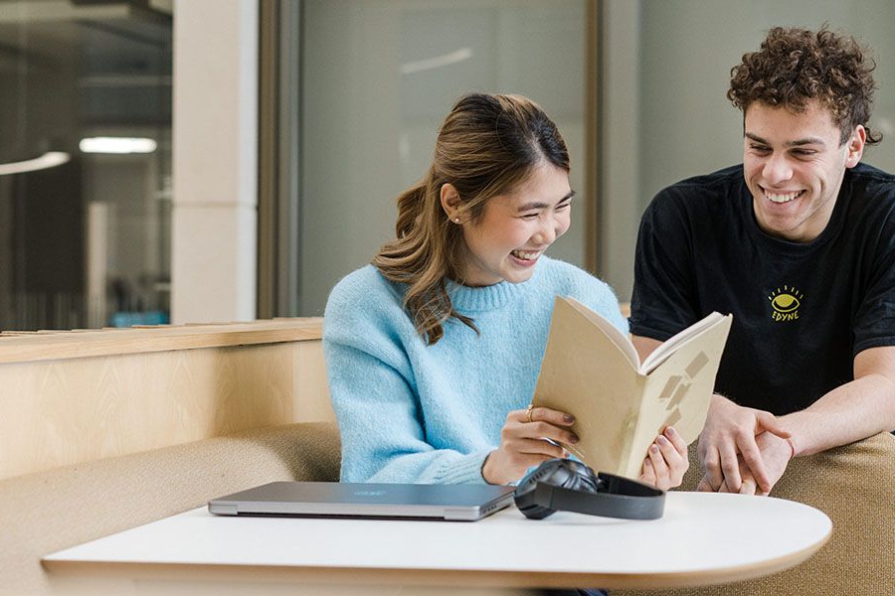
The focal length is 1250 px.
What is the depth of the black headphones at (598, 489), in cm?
162.4
